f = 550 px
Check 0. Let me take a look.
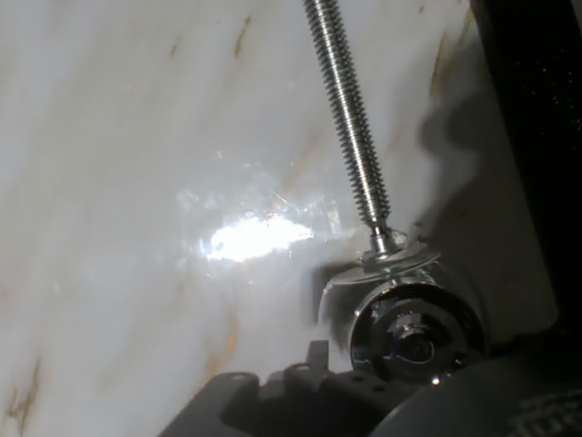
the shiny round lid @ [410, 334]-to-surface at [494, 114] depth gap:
7.5 centimetres.
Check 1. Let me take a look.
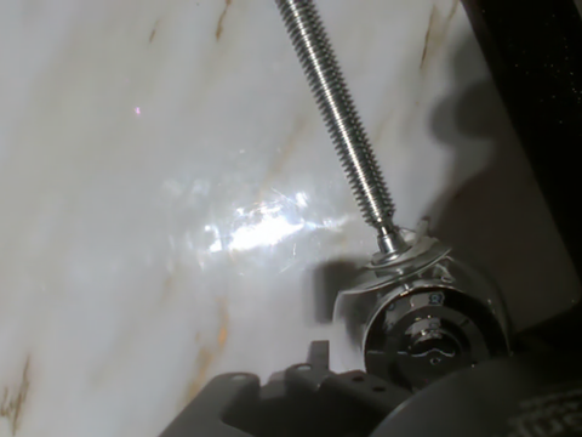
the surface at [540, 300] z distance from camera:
27.8 centimetres.
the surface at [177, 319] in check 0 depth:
30.2 centimetres.
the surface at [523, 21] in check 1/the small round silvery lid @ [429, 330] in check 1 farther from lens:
The surface at [523, 21] in check 1.
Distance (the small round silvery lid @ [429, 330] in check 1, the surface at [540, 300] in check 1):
10.5 centimetres.
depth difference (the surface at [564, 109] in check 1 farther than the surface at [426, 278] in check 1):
4.4 centimetres.
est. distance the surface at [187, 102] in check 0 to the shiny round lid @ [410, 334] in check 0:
17.1 centimetres.
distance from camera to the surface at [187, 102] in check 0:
29.8 centimetres.
